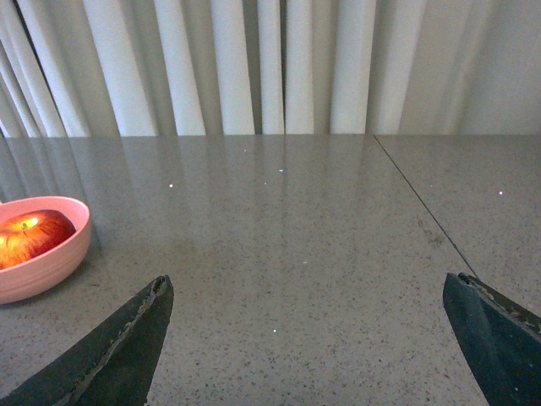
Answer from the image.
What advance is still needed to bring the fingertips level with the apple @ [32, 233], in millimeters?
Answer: Close to 184 mm.
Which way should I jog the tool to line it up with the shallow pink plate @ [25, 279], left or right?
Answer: Left for the shallow pink plate @ [25, 279].
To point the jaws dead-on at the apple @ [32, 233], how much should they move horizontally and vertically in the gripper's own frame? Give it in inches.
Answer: Move 9.2 in left and 4.3 in down.
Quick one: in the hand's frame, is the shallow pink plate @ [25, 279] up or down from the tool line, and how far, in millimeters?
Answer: Go 129 mm down.
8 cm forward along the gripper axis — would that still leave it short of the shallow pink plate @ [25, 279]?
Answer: Yep.
